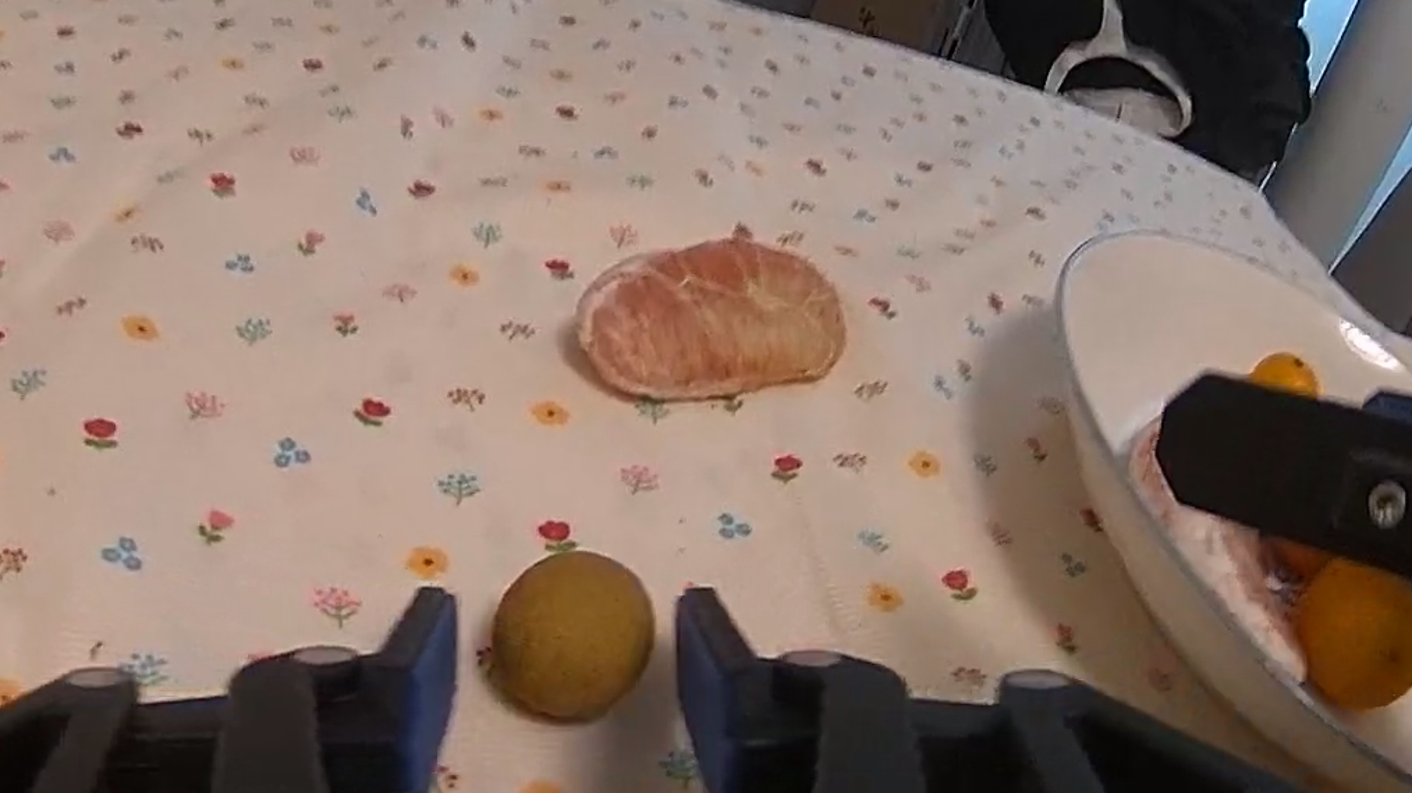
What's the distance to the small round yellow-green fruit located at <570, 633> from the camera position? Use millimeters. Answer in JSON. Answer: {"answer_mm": 155}
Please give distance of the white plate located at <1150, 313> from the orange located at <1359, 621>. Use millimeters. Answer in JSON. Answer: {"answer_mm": 115}
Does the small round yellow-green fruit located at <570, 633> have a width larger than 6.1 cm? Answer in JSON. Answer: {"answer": false}
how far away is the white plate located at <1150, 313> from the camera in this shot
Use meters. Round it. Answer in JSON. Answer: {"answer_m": 0.27}
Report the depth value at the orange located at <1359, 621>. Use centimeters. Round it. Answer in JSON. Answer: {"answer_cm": 18}
